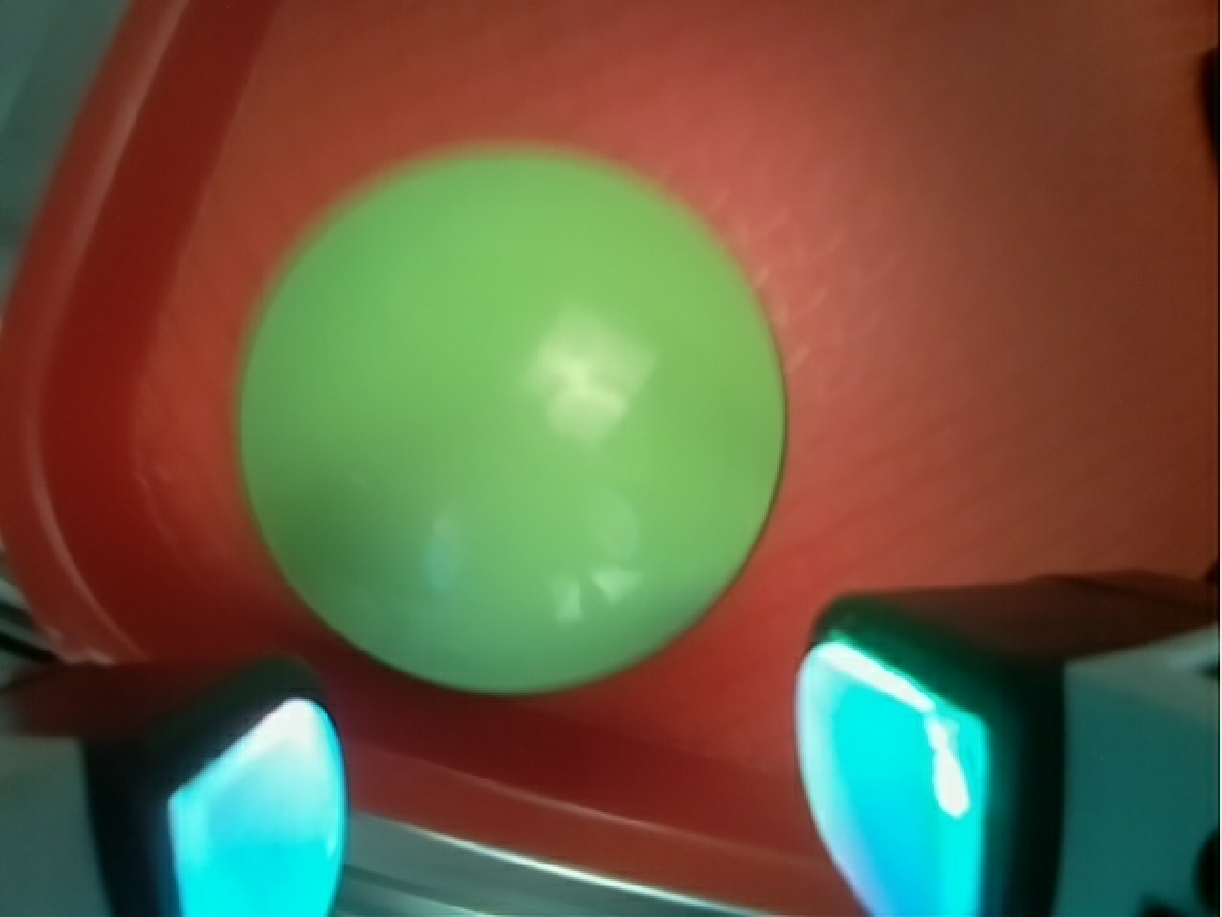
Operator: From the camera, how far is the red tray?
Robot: Approximately 12 centimeters
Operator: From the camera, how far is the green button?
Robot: Approximately 8 centimeters
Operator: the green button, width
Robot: Approximately 7 centimeters
